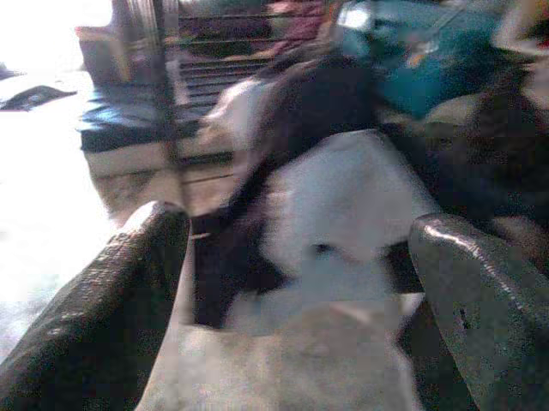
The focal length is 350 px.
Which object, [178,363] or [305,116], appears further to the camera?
[178,363]

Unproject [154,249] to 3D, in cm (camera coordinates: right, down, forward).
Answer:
(-2.7, 1.0, 7.4)

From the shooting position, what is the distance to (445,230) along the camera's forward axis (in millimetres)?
85

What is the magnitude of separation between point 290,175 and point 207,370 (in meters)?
0.711

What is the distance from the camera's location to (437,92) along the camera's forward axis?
93.7 cm

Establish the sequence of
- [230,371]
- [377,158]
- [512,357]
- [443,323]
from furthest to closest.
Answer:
[230,371] → [377,158] → [443,323] → [512,357]

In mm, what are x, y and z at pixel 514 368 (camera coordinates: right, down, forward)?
(41, 29, 61)

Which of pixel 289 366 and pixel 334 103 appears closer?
pixel 334 103

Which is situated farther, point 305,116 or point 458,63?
point 458,63

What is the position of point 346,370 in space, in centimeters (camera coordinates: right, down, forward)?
(16.6, 41.1, 86.1)

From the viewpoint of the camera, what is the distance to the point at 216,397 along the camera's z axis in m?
0.788

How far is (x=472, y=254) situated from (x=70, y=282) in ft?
0.257

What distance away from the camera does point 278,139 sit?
31.1 cm

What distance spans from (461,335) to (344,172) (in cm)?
21.9

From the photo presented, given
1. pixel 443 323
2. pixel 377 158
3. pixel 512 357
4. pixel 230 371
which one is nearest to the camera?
pixel 512 357

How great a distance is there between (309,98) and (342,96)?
0.028 meters

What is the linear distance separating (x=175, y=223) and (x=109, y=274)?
28 mm

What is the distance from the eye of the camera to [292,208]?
296mm

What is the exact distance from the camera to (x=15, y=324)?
89.7 cm

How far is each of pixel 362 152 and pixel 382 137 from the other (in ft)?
0.074

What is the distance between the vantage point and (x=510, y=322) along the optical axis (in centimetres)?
6.2

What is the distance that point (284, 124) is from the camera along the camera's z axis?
1.007 ft

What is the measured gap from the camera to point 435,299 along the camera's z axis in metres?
0.089
